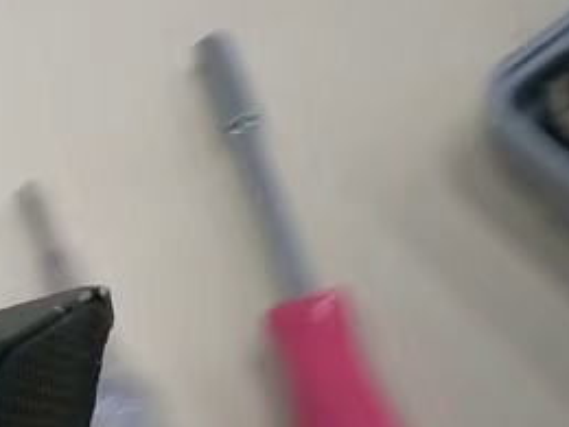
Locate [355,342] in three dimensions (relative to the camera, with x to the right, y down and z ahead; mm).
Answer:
(14, 26, 172)

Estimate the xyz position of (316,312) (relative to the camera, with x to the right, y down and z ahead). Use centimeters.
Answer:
(0.6, 2.0, 17.3)

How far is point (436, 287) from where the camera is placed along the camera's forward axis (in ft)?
0.622

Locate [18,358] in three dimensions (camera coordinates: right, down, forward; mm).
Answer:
(-23, 13, 76)

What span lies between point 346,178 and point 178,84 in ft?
0.188

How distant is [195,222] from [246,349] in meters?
0.038

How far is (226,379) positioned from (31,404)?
0.344 ft

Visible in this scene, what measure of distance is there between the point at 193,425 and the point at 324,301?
37 millimetres

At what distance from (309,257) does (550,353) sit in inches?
2.26

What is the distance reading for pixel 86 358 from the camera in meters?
0.095

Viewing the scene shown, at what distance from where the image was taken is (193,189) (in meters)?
0.214

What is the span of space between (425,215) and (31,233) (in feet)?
0.313

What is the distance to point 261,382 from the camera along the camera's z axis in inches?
7.07

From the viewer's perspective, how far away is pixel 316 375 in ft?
0.540

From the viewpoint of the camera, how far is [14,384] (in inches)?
2.96

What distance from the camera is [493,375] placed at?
6.93 inches

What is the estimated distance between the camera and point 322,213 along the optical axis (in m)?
0.204

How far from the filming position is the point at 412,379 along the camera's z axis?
177 mm
